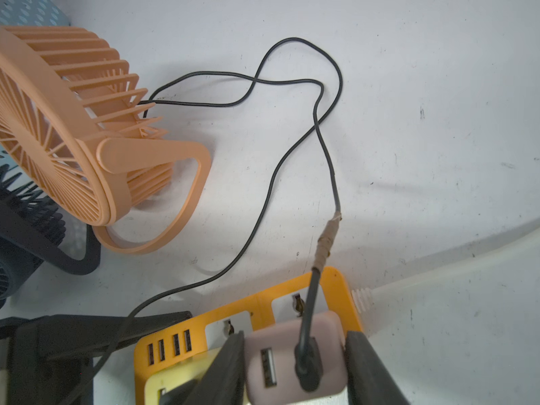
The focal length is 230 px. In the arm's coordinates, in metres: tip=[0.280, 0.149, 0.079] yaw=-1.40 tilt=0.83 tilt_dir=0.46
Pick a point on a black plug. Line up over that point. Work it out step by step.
Black plug: pixel (308, 365)
Going straight down, the gripper lands at: (289, 341)
Error right in the image ≈ 0.011 m
Error up in the image ≈ -0.004 m
Image right, in the arm's axes = (cos(yaw), sin(yaw)) = (cos(-1.40), sin(-1.40)) = (0.170, -0.985)
Image up, in the arm's axes = (-sin(yaw), cos(yaw)) = (0.985, 0.170)
Move = error right * image right + error up * image up = 0.011 * (0.170, -0.985) + (-0.004) * (0.985, 0.170) = (-0.002, -0.012) m
New position = tip + move = (0.280, 0.149) + (-0.002, -0.012) = (0.278, 0.137) m
Distance to move = sqrt((-0.002)^2 + (-0.012)^2) = 0.012 m
Lined up before moving (within 0.02 m)? 0.012 < 0.02, so yes
